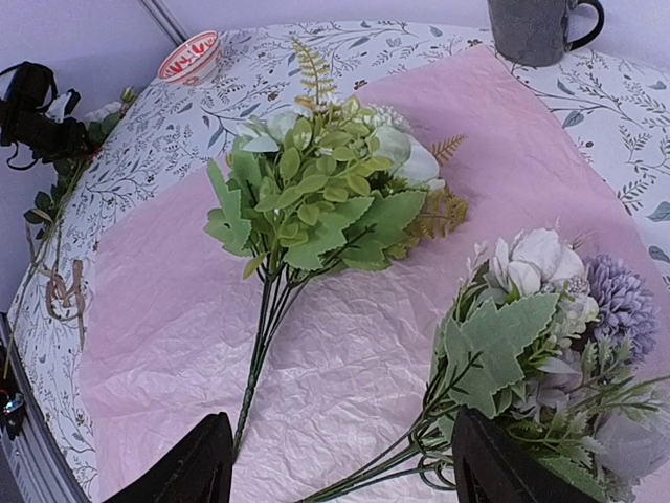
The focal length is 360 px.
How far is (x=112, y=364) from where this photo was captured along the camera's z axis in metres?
0.319

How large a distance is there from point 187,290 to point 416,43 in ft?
1.246

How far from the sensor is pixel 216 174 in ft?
0.765

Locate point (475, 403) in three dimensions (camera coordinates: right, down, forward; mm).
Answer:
(55, 61, 125)

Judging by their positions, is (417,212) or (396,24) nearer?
(417,212)

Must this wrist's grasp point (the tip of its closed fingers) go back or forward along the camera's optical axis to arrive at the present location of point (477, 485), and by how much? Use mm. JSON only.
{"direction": "back", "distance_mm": 19}

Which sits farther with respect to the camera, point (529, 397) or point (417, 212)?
point (417, 212)

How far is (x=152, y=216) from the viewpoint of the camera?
40.2cm

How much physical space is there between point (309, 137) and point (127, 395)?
11.91 inches

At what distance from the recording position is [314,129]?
0.721ft

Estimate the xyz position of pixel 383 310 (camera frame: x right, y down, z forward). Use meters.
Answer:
(0.034, 0.044, 0.254)

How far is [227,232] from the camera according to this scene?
0.830 ft

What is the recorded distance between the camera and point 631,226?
0.209 meters

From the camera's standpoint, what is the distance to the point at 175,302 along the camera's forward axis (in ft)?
1.066

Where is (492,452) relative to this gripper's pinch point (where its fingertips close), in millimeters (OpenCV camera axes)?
(34, -6, -27)

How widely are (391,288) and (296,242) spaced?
8.1cm

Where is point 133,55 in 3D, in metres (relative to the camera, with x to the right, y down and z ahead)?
(-0.442, -0.422, 0.609)

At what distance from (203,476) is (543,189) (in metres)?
0.285

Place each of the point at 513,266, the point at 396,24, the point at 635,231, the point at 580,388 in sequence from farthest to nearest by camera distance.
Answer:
the point at 396,24, the point at 635,231, the point at 513,266, the point at 580,388

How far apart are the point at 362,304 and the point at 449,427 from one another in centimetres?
13.0

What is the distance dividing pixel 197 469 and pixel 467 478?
0.069 meters

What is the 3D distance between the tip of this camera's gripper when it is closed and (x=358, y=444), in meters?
0.148

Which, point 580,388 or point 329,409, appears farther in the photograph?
point 329,409

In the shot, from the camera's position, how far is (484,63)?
1.069ft

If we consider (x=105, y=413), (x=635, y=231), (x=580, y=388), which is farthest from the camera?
(x=105, y=413)

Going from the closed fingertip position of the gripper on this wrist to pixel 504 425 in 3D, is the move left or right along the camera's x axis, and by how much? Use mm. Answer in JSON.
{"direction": "right", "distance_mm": 63}

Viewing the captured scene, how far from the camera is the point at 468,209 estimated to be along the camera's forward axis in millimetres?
264
